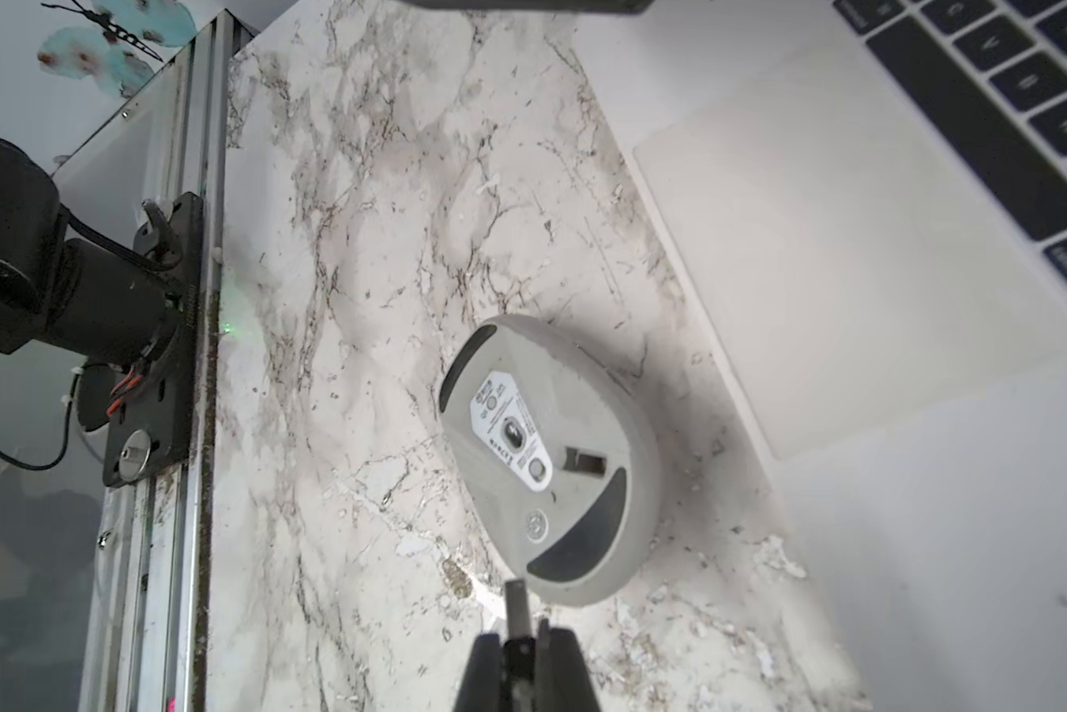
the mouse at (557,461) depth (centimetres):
15.9
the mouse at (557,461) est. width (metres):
0.061
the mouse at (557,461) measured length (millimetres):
89
